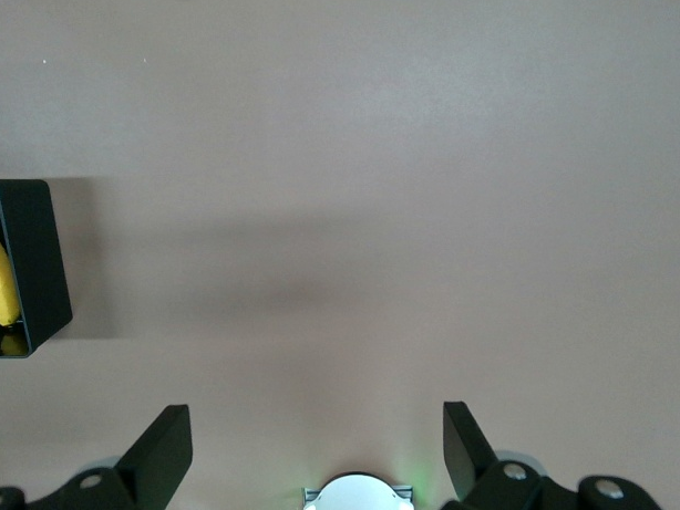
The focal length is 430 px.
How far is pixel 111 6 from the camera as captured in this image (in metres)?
0.564

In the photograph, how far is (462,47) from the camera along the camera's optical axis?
55.0 cm

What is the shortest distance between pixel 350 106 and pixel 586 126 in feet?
1.040

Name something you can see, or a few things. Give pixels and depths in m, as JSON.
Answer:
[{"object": "box", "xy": [31, 263], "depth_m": 0.581}]

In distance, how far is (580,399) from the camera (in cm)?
66.0

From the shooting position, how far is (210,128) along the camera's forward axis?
1.950 feet

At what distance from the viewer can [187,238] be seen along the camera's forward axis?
2.082ft

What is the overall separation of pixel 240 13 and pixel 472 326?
543mm

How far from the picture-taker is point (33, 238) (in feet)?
1.924

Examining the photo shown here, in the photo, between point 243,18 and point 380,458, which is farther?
point 380,458

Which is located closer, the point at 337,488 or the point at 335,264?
the point at 335,264

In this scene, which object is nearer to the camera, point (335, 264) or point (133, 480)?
point (133, 480)

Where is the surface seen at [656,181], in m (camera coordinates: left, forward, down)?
(-0.433, 0.575, -0.100)

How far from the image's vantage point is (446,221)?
1.990 feet

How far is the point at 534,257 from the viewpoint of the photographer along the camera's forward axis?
0.611 meters

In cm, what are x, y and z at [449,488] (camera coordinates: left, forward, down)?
(-18.4, 71.5, 39.5)

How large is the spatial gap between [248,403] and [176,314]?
0.184m

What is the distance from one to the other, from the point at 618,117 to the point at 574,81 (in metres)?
0.078
